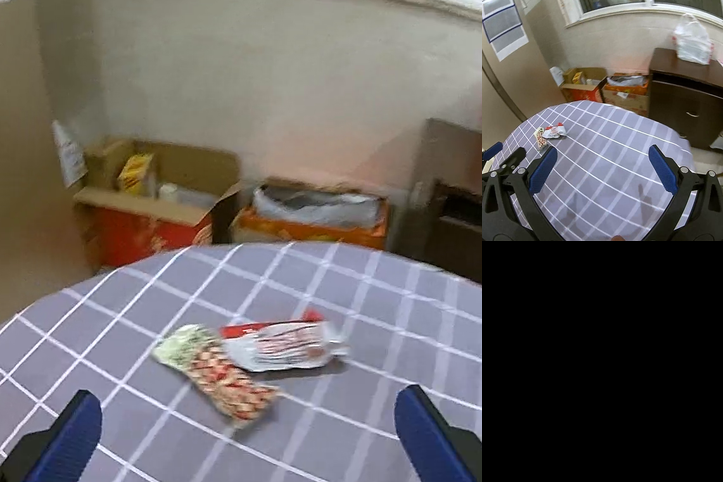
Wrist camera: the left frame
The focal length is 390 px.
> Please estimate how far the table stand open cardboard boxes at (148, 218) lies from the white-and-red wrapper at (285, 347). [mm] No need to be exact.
907
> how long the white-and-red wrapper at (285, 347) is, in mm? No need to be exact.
69
